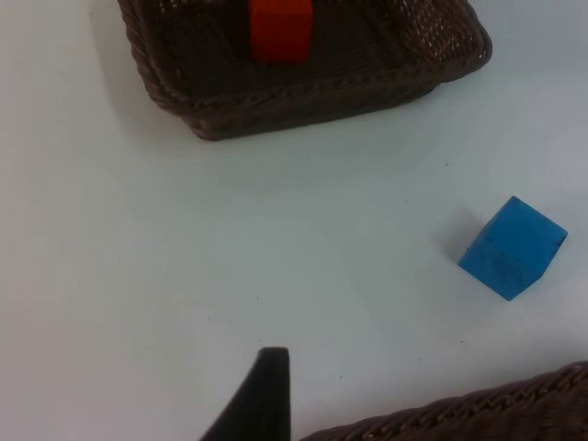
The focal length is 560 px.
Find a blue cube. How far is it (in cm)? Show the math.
Location: (511, 248)
Opposite edges: (487, 286), (539, 212)
Apparent span = sqrt((539 - 487)^2 + (286 - 212)^2) = 90 px
Real span ≈ 6.8 cm
Distance from the camera = focal length * real span / apparent span = 560 * 6.8 / 90 = 42.3 cm
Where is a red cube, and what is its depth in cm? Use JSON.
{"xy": [280, 28], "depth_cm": 47.6}
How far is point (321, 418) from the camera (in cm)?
38.1
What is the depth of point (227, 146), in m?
0.480
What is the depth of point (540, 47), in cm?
59.8
